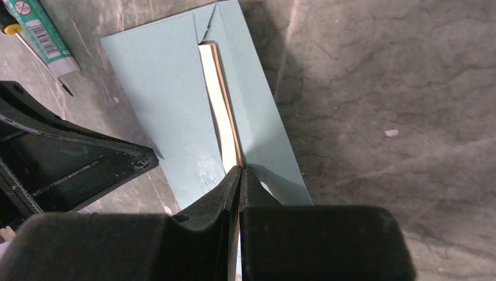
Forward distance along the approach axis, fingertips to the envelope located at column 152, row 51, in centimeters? Approx. 5.0 cm.
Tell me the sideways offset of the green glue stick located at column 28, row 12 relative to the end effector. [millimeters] I'd say 164 mm left.
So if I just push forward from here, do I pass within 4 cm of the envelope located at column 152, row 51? nope
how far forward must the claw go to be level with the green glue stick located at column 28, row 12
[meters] 0.113 m forward.
